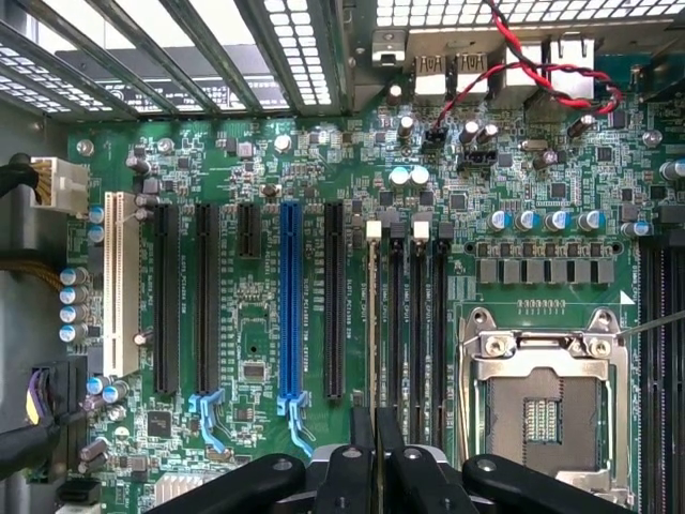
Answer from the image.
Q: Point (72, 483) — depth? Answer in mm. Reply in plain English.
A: Point (72, 483) has a depth from the camera of 206 millimeters.
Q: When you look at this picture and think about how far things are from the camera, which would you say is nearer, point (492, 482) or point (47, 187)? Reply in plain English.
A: Of point (492, 482) and point (47, 187), the camera is closer to point (492, 482).
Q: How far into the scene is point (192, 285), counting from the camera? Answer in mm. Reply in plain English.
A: The distance from the camera to point (192, 285) is 207 millimeters.
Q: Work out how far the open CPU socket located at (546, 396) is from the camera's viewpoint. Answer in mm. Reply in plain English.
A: The open CPU socket located at (546, 396) lies at roughly 194 millimeters from the camera.
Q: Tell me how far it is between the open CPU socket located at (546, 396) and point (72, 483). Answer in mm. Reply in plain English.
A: As the crow flies, the open CPU socket located at (546, 396) to point (72, 483) is 234 millimeters.
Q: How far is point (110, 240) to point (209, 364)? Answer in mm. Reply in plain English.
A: A string stretched from point (110, 240) to point (209, 364) would measure 74 millimeters.
